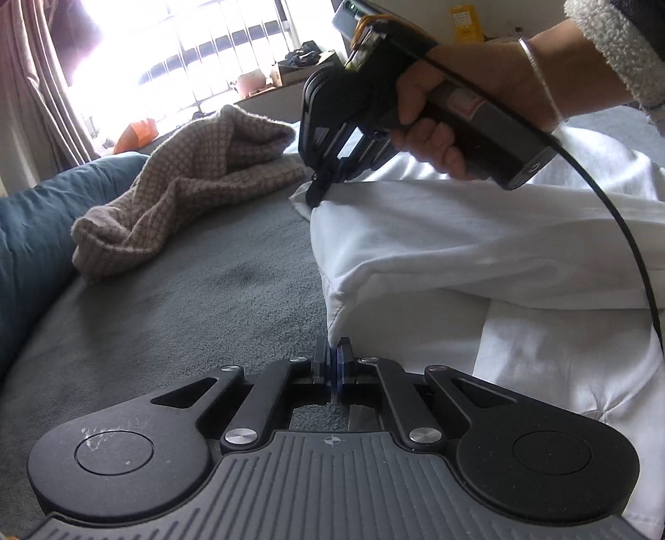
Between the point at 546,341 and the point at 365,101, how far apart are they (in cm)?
17.8

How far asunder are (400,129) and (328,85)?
0.058 meters

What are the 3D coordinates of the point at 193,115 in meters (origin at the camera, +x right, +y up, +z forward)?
(-0.984, 1.104, 1.798)

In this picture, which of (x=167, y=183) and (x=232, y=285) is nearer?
(x=232, y=285)

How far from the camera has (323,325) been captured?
6.84 inches

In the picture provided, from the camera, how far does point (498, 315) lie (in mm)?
138

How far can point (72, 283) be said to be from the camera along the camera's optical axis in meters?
0.371

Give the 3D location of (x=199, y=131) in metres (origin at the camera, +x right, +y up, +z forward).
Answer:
(-0.204, 0.215, 0.402)

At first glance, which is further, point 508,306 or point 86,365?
point 86,365

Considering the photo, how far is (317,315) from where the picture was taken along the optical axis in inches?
7.19

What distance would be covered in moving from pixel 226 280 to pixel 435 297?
16.3cm

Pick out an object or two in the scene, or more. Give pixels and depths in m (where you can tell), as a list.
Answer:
- grey blanket (200, 316): 0.214 m
- bright window (175, 54)

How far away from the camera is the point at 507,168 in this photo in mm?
155

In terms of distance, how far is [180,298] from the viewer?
0.241 m

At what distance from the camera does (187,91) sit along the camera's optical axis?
67.73 inches

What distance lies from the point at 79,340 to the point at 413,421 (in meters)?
0.327

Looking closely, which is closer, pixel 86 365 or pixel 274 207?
pixel 86 365

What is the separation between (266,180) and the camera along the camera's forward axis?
37.5 cm
